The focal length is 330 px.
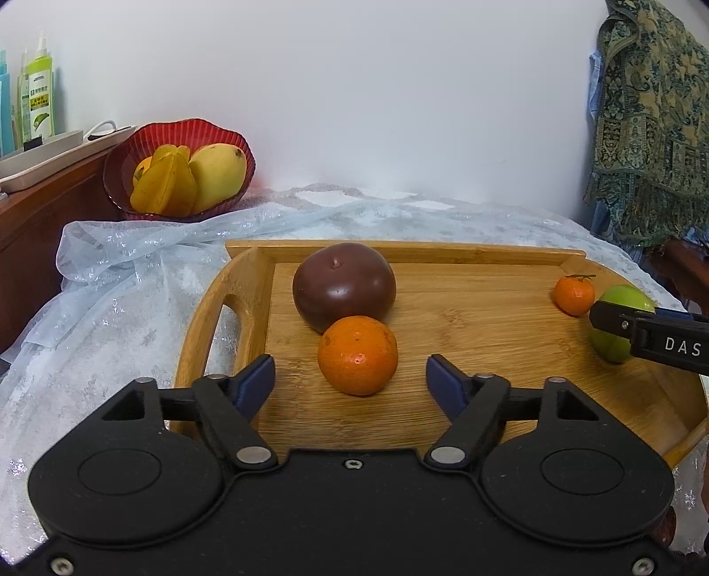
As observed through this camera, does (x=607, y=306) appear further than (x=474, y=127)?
No

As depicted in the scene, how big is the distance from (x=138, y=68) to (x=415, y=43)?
499mm

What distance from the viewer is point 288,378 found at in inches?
7.11

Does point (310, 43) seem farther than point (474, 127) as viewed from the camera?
No

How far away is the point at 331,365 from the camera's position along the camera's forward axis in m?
0.161

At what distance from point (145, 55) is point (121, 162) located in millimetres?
244

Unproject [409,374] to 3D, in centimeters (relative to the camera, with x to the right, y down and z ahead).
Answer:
(3.4, 5.6, 19.0)

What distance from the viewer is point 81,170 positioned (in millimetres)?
302

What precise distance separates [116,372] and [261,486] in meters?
0.188

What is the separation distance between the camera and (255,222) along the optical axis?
0.347m

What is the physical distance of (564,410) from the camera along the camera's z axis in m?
0.079

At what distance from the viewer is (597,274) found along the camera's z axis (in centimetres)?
27.7

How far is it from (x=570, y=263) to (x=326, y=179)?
432 millimetres

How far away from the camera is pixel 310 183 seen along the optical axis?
23.00 inches

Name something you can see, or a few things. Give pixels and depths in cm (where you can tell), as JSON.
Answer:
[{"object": "orange", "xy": [357, 356], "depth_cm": 15.9}, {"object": "dark brown round fruit", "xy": [344, 286], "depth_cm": 19.2}, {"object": "wooden cabinet", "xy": [40, 213]}, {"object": "red bowl", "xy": [186, 133], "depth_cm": 44.4}, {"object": "wooden tray", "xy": [487, 319], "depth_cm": 23.7}]

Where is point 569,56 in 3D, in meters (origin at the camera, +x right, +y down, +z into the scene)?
(0.458, -0.473, 0.464)

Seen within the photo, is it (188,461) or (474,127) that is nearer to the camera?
(188,461)

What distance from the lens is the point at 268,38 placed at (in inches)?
16.96
